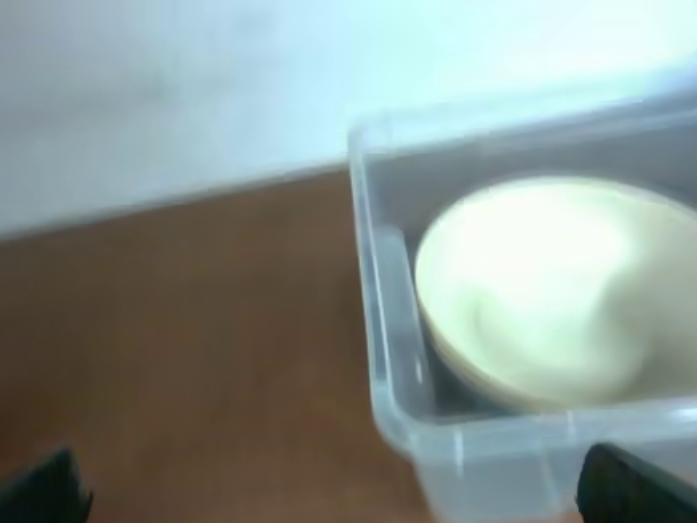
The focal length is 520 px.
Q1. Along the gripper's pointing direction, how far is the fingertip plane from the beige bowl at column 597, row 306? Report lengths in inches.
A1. 9.9

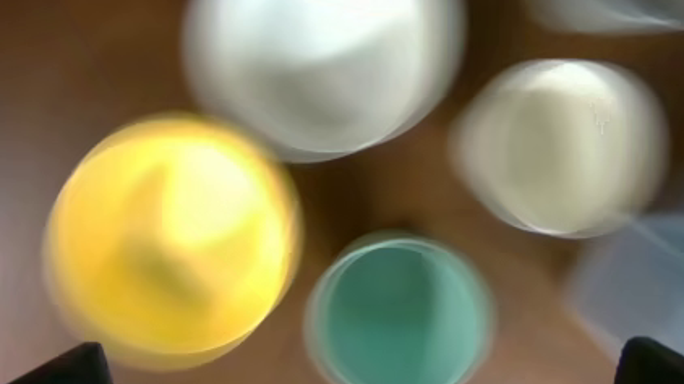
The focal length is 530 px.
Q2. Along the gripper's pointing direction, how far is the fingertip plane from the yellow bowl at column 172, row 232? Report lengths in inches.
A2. 7.6

